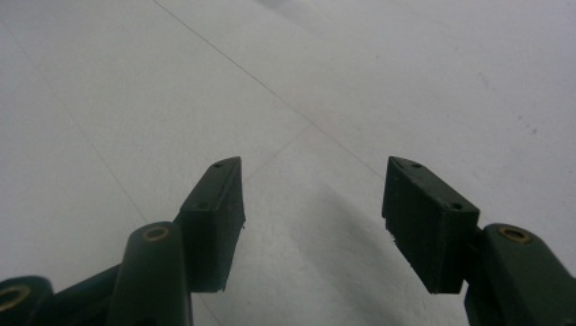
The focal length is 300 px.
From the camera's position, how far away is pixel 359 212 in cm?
13.2

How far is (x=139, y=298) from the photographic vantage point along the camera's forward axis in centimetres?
5.0

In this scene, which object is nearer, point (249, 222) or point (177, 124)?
point (249, 222)

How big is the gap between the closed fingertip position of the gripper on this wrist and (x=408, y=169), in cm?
3.7

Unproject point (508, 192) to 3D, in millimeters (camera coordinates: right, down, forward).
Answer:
(100, 13, 131)

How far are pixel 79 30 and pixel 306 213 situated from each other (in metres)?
0.22

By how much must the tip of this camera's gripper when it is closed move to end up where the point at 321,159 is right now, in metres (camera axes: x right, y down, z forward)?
(0.008, -0.010, 0.034)

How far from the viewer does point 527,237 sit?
0.07 m

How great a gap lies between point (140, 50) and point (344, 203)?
16.7 cm

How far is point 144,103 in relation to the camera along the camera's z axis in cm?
17.3

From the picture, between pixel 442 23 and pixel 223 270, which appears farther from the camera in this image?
pixel 442 23

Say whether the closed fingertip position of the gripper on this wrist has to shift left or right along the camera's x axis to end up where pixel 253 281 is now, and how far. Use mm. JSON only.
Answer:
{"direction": "left", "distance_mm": 23}

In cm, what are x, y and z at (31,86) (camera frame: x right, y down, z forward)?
(-16.6, -5.1, 19.0)

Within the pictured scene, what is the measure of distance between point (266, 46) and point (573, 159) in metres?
0.17

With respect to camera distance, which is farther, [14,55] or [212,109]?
[14,55]

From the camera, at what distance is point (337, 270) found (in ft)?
0.40

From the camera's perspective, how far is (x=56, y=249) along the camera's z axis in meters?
0.14

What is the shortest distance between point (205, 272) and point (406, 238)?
2.28 inches

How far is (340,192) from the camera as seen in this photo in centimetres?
13.7

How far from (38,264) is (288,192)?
0.12m

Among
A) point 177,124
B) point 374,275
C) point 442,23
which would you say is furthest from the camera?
point 442,23

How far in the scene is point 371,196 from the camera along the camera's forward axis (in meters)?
0.14

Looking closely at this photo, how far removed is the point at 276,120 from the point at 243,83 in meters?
0.03

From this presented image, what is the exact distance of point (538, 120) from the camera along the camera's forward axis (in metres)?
0.15

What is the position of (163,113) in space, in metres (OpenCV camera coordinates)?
(-0.070, -0.029, 0.168)

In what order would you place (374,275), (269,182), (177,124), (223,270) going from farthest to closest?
(177,124), (269,182), (374,275), (223,270)

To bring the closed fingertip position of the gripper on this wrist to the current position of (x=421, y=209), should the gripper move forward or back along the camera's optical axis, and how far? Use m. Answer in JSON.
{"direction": "back", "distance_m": 0.033}
